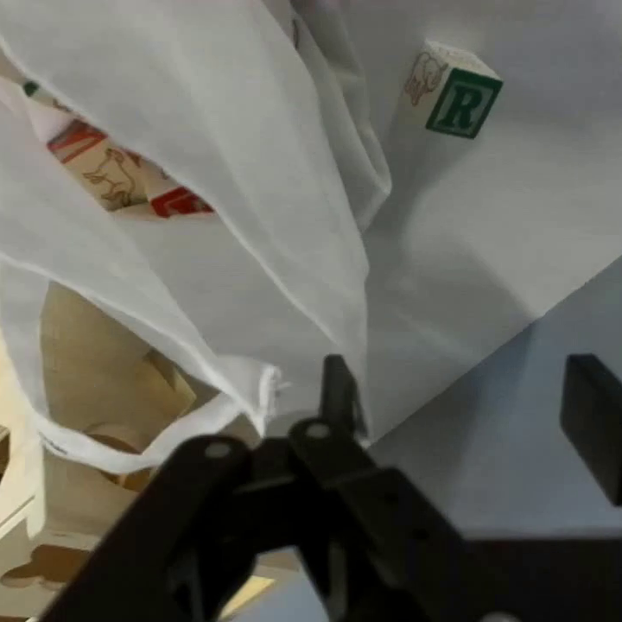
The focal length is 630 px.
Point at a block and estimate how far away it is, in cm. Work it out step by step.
Position in the image: (452, 87)
Edge pixels: (410, 76), (492, 107)
Size in pixels = √((492 - 410)² + (107 - 76)²) = 88 px
Real size ≈ 4.0 cm
Distance = focal length × real size / size in pixels = 630 × 4.0 / 88 = 28.6 cm
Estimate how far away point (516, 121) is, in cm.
33.9
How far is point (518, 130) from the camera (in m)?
0.34
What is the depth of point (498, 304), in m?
0.45
